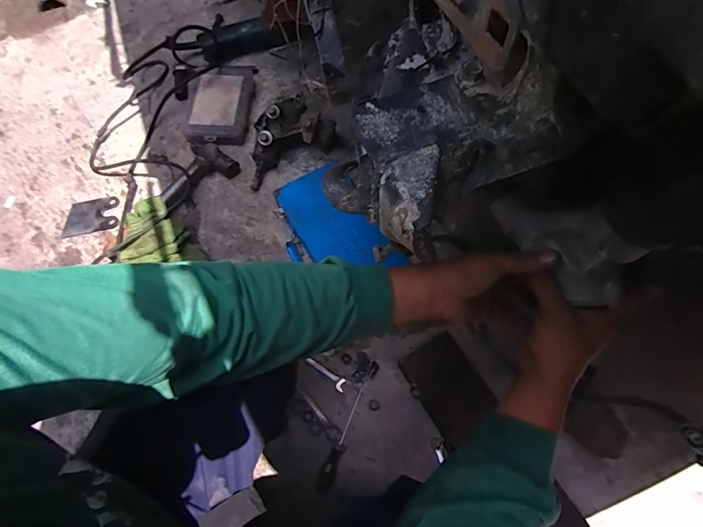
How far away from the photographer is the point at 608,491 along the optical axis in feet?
2.25

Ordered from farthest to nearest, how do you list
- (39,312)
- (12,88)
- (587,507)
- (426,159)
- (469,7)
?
1. (12,88)
2. (587,507)
3. (426,159)
4. (39,312)
5. (469,7)

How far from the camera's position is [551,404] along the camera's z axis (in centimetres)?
35.7

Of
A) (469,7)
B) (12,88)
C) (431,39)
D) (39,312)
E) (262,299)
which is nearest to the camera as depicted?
(469,7)

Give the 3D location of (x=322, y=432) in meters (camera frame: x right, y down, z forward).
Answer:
(-0.053, 0.305, 0.717)

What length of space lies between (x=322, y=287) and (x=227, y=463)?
22.8cm

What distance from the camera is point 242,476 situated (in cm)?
45.1

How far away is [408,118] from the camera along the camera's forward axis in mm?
336

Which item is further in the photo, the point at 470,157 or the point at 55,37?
the point at 55,37

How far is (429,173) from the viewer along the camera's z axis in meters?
0.32

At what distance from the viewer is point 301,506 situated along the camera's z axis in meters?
0.68

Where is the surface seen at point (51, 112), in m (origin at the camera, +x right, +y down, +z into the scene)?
(-0.777, -0.390, 1.027)

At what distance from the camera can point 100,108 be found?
101.6 centimetres

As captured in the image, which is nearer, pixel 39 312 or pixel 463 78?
pixel 39 312

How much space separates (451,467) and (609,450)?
0.52m

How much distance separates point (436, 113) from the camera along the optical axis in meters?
0.34

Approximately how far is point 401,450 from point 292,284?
46.6 centimetres

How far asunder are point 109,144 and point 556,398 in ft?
3.55

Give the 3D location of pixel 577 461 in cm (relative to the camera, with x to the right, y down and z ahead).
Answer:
(40.9, 35.8, 71.7)

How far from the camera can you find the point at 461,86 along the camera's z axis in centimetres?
33.0

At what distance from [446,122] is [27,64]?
51.93 inches

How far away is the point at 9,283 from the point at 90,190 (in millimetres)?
811

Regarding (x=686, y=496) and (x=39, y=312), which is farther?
(x=686, y=496)
